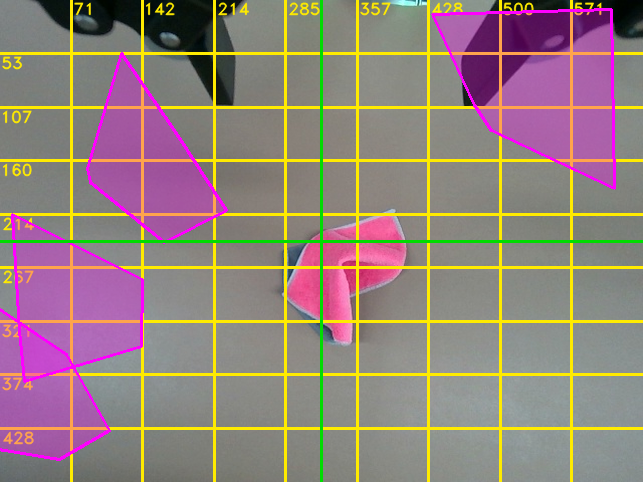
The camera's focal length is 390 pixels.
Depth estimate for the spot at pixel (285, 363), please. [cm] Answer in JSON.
{"result_cm": 53.2}
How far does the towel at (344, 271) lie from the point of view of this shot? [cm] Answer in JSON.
{"result_cm": 55.7}
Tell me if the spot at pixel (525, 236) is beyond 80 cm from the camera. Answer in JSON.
{"result": false}
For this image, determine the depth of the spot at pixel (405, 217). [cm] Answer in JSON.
{"result_cm": 57.8}
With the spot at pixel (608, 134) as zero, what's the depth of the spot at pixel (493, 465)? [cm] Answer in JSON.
{"result_cm": -10.8}
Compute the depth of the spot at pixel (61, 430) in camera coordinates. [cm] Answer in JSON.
{"result_cm": 51.5}
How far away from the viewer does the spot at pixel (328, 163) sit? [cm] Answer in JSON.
{"result_cm": 60.1}
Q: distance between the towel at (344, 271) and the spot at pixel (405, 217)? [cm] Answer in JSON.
{"result_cm": 12.2}
